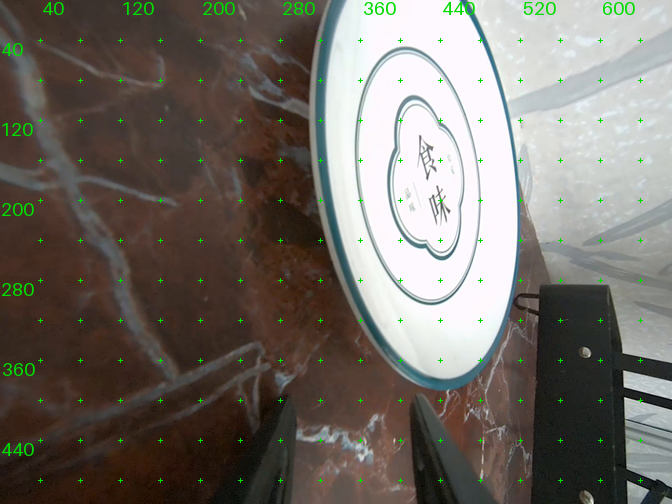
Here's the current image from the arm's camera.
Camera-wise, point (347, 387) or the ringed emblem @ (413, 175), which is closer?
point (347, 387)
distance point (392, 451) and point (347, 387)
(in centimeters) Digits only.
4.9
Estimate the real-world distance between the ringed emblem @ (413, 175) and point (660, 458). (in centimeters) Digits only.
94.3
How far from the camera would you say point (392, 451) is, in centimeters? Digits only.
13.9
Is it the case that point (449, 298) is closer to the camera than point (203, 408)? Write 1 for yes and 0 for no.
0
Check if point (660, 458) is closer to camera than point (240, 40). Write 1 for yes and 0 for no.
0
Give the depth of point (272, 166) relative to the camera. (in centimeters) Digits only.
10.1
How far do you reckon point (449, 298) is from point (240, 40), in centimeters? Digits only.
15.8
